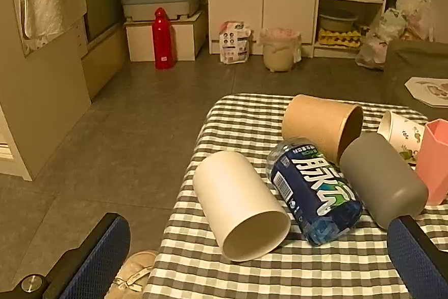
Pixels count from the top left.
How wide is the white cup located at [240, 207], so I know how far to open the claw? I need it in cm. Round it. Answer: 7 centimeters
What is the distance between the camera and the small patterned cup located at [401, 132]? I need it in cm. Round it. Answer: 39 centimeters
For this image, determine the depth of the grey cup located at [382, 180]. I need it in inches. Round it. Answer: 12 inches
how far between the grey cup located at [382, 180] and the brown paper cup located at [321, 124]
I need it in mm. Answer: 107 millimeters
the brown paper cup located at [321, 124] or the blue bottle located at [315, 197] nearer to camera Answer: the blue bottle
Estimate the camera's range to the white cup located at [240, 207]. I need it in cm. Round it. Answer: 27 centimeters
